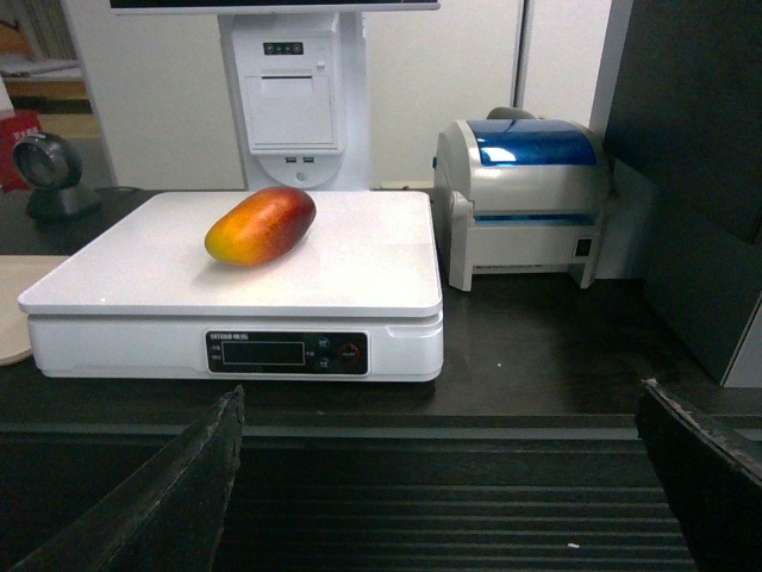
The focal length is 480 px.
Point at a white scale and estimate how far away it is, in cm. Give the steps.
Location: (88, 324)
Opposite edges: (32, 286), (439, 286)
Apparent size = 439 - 32 = 407 px
Real size: about 35.4 cm
Depth = focal length * real size / apparent size = 480 * 35.4 / 407 = 41.7 cm
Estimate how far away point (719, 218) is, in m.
0.34
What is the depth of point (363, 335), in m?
0.39
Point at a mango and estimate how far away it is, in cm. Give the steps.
Location: (268, 223)
Opposite edges: (242, 201), (282, 255)
Apparent size = sqrt((282 - 242)^2 + (255 - 201)^2) = 67 px
Real size: about 6.0 cm
Depth = focal length * real size / apparent size = 480 * 6.0 / 67 = 43.0 cm
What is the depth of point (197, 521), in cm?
8.1
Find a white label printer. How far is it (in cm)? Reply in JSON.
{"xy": [522, 185], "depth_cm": 51.3}
